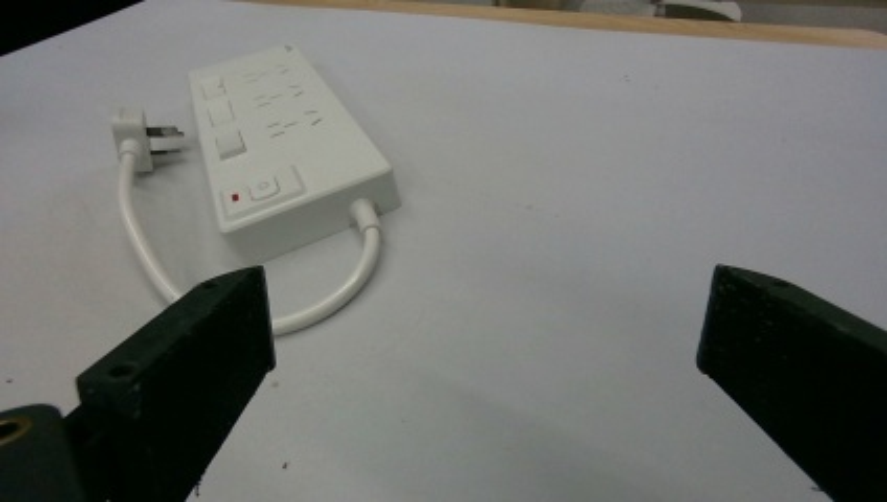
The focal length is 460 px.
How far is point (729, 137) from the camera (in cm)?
25.1
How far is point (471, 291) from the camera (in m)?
0.19
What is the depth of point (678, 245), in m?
0.20
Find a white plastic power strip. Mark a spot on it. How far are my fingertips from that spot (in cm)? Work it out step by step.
Where the fingertips would meet: pixel (478, 277), depth ≈ 11.2 cm
White plastic power strip: pixel (293, 162), depth ≈ 23.4 cm
Ahead = object depth - fingertip depth = 23.4 - 11.2 = 12.2 cm
Right of the fingertips ≈ -8.6 cm
Down from the fingertips ≈ -5.2 cm
Total distance = sqrt(ahead^2 + right^2 + down^2) = sqrt(12.2^2 + (-8.6)^2 + (-5.2)^2) = 15.8 cm
